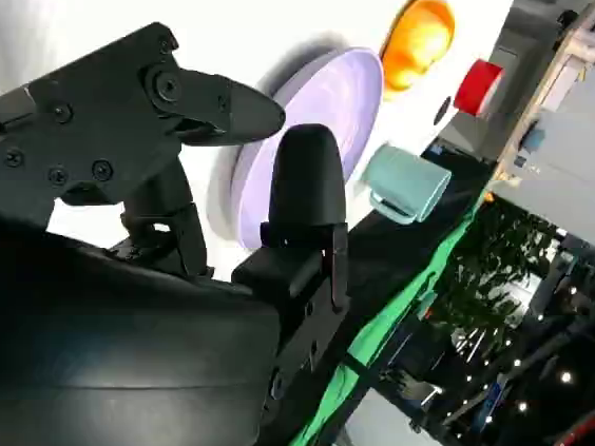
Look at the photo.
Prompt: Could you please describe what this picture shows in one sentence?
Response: A black robotic gripper is held over a white surface with several colourful objects on it, with a cluttered room and some greenery in the background.

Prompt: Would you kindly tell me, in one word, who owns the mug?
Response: Unknown

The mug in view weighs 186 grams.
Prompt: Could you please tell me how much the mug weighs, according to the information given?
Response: 186 grams

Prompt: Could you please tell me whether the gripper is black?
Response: Yes, it is.

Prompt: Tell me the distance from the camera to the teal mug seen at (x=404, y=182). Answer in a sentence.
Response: The camera is 54 cm from the teal mug seen at (x=404, y=182).

